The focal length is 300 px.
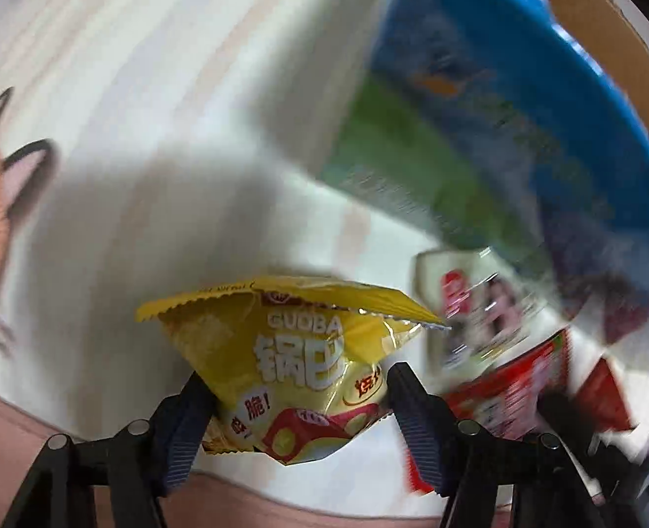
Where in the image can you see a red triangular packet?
(605, 395)

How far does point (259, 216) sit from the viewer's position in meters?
0.118

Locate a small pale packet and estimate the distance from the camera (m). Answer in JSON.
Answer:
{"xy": [472, 310], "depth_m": 0.131}

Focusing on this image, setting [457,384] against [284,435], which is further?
[457,384]

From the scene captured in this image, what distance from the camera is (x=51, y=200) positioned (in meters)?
0.087

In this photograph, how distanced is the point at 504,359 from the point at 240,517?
159mm

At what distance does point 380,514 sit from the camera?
0.390 feet

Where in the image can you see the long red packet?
[517,395]

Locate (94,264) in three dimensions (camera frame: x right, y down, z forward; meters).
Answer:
(-0.090, -0.002, 0.094)

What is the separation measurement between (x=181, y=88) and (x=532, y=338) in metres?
0.221

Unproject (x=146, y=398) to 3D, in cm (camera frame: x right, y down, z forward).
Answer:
(-7.2, 5.4, 9.8)

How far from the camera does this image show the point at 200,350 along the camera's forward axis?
8.0 cm

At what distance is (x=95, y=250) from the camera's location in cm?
9.5

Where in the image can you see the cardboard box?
(497, 123)

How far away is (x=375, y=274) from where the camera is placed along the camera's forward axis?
12.8cm

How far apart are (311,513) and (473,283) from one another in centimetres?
13.9

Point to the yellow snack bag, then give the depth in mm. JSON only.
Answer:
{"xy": [294, 345], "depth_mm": 79}

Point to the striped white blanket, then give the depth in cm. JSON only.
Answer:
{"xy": [127, 123], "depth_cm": 9.9}

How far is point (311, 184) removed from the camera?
12.3cm

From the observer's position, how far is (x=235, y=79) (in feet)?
0.367

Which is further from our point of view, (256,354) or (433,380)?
(433,380)

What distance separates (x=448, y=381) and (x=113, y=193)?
0.556 ft

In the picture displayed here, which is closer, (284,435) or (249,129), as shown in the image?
(284,435)
